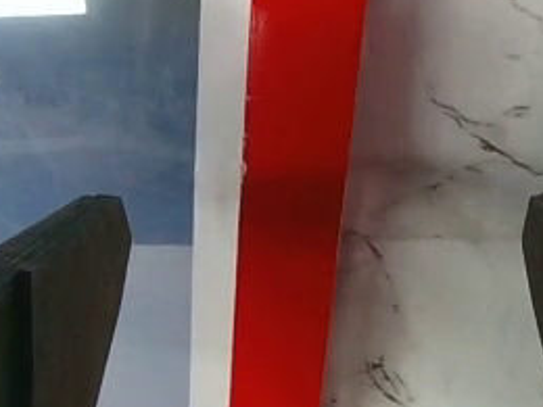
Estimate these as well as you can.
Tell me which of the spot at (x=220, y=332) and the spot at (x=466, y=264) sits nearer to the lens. The spot at (x=466, y=264).
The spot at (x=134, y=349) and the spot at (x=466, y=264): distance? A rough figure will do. 9 cm.
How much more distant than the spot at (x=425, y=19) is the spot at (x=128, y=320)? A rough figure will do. 6 cm.
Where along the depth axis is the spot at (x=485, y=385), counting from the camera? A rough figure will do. 18 cm.
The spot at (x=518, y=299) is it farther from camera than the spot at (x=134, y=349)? No.
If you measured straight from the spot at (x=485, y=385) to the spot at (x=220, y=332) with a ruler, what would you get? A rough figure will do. 6 cm.
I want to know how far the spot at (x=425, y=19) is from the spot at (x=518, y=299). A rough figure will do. 6 cm.
